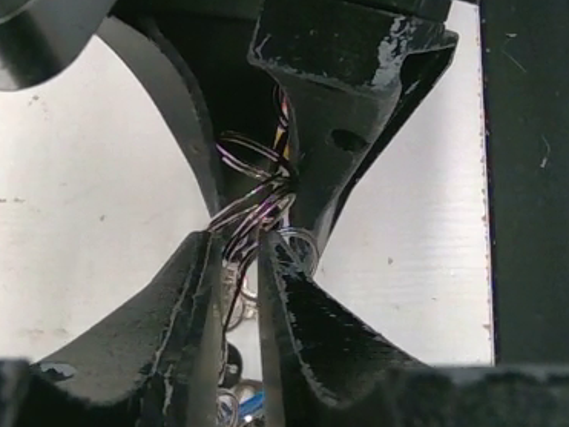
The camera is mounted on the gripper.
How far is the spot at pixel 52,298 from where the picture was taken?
about 304 millimeters
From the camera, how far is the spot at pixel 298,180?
about 154 millimeters
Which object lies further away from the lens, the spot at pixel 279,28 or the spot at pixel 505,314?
the spot at pixel 505,314
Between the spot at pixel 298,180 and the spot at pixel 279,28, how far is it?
about 63 millimeters
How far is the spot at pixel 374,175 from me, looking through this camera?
about 296 millimeters
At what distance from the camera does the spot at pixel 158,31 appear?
about 122 millimeters
